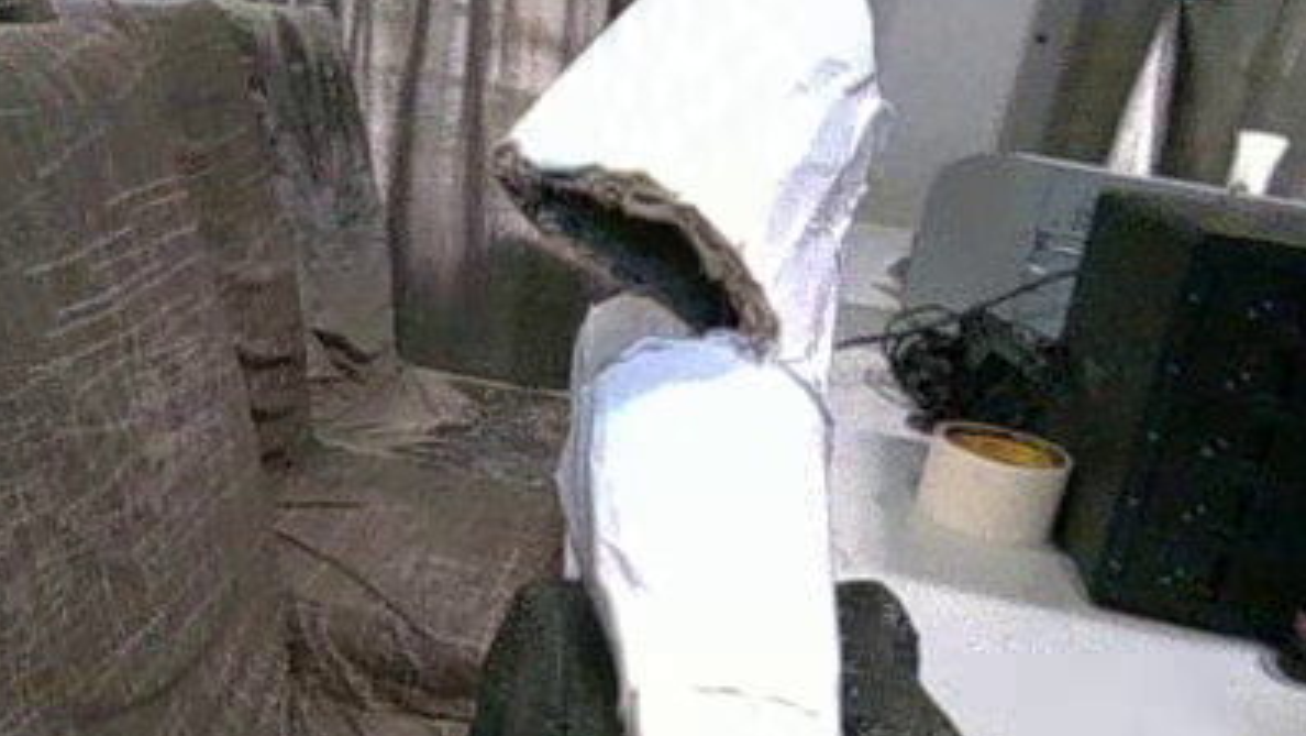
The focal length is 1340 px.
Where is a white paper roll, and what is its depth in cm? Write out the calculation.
Location: (994, 483)
Edge pixels: (924, 467), (1061, 501)
Size in pixels = √((1061 − 924)² + (501 − 467)²) = 141 px
True size ≈ 7.9 cm
Distance from the camera = focal length × true size ÷ size in pixels = 1340 × 7.9 ÷ 141 = 75.1 cm
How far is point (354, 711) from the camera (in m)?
1.03
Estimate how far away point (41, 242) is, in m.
0.75
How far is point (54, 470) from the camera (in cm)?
74.7
